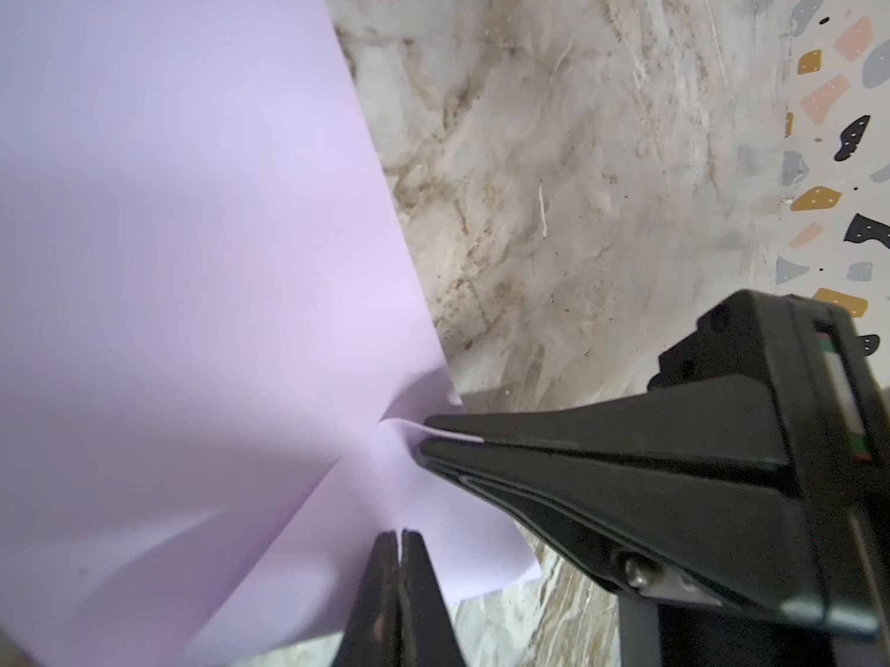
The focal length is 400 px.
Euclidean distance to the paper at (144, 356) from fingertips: 6.9 centimeters
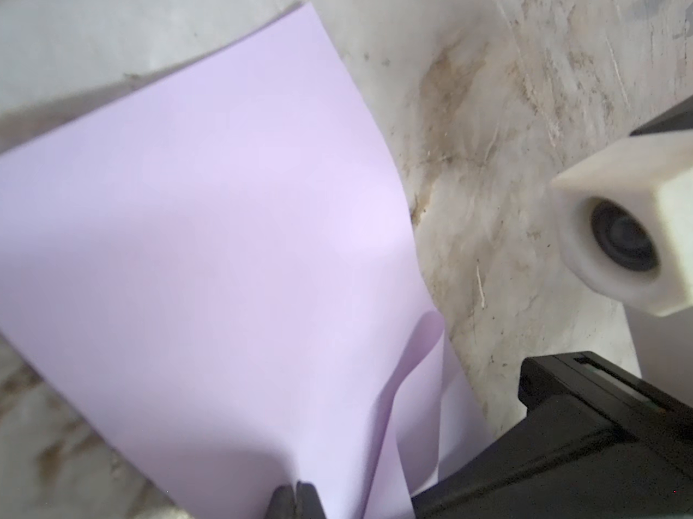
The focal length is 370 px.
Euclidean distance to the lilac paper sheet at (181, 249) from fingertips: 6.7 centimeters
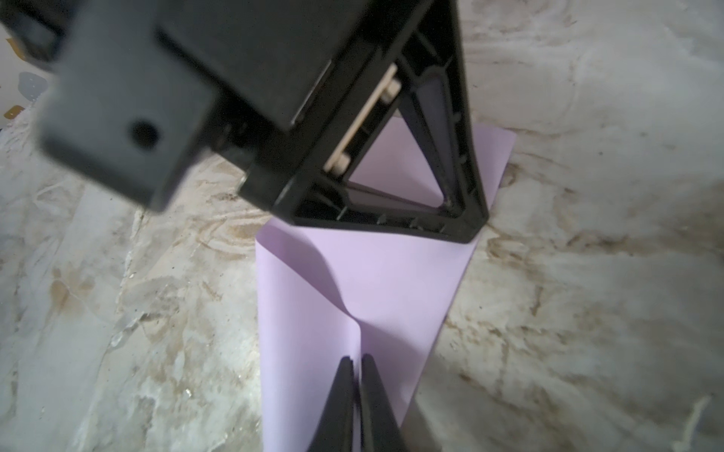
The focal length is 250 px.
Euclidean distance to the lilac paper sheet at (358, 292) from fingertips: 2.9 centimeters
